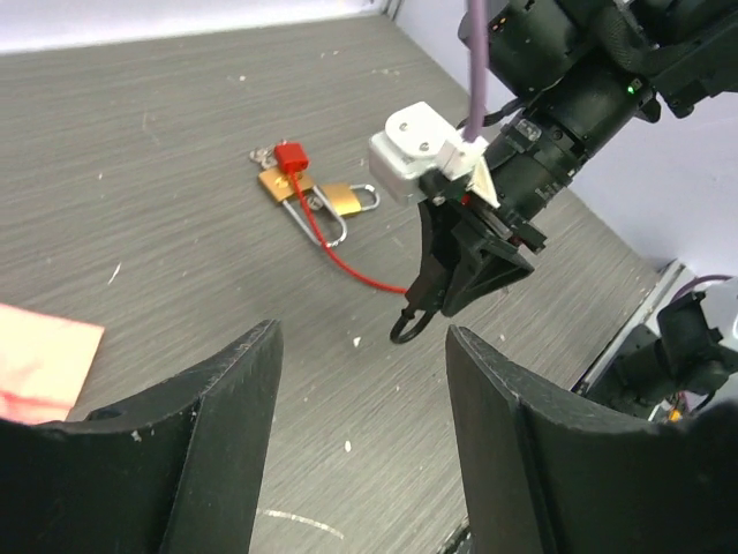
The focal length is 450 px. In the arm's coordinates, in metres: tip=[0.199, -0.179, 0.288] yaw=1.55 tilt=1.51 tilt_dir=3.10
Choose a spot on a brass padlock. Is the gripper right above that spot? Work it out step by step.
Brass padlock: at (339, 199)
Spot straight below the gripper: (254, 490)
Gap right in the picture ≈ 0.050 m
Gap up in the picture ≈ 0.325 m
Picture right, in the arm's axes = (cos(yaw), sin(yaw)) = (cos(1.55), sin(1.55)) = (0.021, 1.000)
Picture up, in the arm's axes = (-sin(yaw), cos(yaw)) = (-1.000, 0.021)
Move = gap right × picture right + gap up × picture up = 0.050 × (0.021, 1.000) + 0.325 × (-1.000, 0.021) = (-0.324, 0.057) m
Target = tip + move = (0.199, -0.179) + (-0.324, 0.057) = (-0.125, -0.122) m
Distance to move = √((-0.324)² + 0.057²) = 0.329 m
Lined up (within 0.02 m)? 0.329 ≥ 0.02, so no
